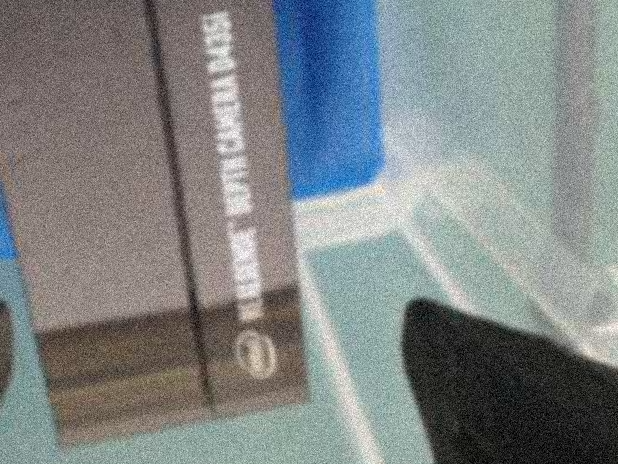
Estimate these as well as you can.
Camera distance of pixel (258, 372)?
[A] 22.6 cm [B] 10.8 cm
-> A
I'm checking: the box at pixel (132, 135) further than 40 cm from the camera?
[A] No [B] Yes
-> A
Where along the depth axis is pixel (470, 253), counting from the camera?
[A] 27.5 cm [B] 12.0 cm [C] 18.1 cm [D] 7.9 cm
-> A
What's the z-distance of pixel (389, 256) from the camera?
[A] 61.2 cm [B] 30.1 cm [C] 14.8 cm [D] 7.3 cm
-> B
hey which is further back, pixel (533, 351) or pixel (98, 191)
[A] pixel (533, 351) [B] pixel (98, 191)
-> B
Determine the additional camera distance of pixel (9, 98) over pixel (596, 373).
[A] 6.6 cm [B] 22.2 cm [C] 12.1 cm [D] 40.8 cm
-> A
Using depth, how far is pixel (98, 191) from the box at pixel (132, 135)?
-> 1.2 cm
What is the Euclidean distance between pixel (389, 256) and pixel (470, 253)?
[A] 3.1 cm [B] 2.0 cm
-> A
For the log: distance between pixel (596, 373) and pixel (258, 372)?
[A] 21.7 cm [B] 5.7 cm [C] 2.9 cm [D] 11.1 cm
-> D
